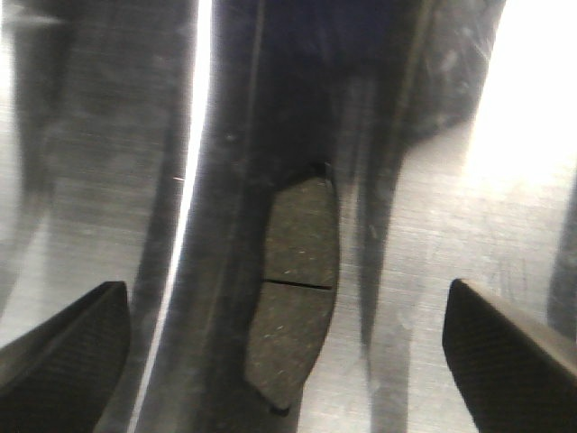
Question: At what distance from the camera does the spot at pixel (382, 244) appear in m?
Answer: 0.206 m

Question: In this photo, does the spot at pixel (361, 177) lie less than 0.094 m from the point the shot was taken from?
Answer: no

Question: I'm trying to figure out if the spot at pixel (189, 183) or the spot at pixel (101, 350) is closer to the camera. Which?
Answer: the spot at pixel (101, 350)

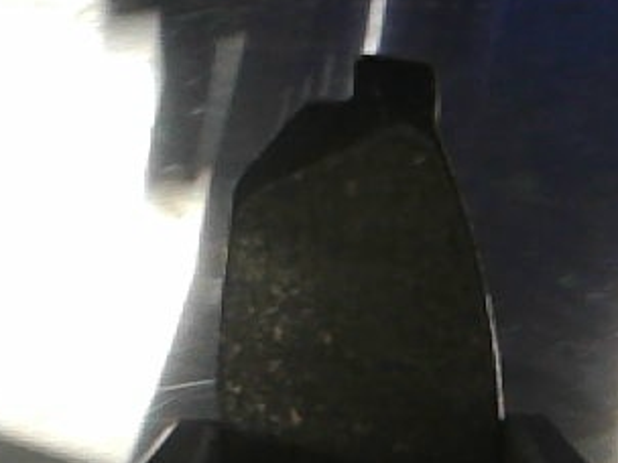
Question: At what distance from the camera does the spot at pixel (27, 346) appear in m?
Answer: 0.352 m

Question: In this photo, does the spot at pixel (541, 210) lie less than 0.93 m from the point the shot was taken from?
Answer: yes

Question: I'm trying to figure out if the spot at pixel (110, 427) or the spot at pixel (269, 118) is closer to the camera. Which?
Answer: the spot at pixel (110, 427)

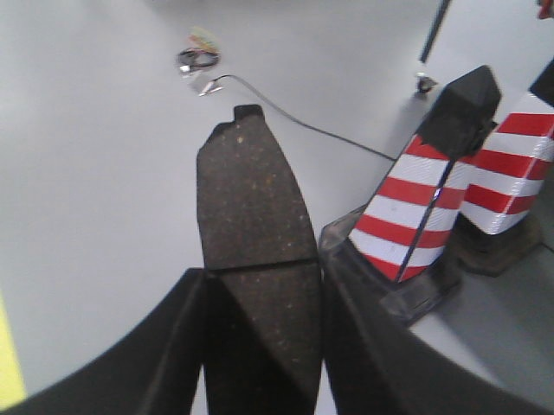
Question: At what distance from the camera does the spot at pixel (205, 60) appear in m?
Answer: 2.015 m

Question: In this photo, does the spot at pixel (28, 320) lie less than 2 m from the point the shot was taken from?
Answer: yes

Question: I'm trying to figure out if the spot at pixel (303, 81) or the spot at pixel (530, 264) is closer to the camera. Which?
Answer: the spot at pixel (530, 264)

